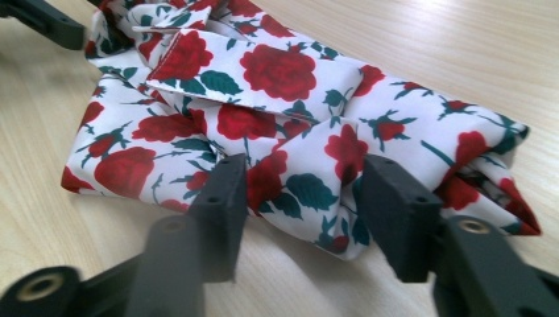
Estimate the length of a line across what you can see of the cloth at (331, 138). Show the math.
Physical size ≈ 22.1 cm
Edges: (99, 81), (513, 183)
Size in the image = √((513 - 99)² + (183 - 81)²) = 426 px
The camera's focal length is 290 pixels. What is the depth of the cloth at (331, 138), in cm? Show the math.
Distance from the camera = focal length × physical size / size in the image = 290 × 22.1 / 426 = 15.0 cm
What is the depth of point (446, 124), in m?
0.108
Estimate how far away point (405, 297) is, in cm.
10.7
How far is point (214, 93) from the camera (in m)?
0.139
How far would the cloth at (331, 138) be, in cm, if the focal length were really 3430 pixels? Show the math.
Distance from the camera = focal length × physical size / size in the image = 3430 × 22.1 / 426 = 177.9 cm
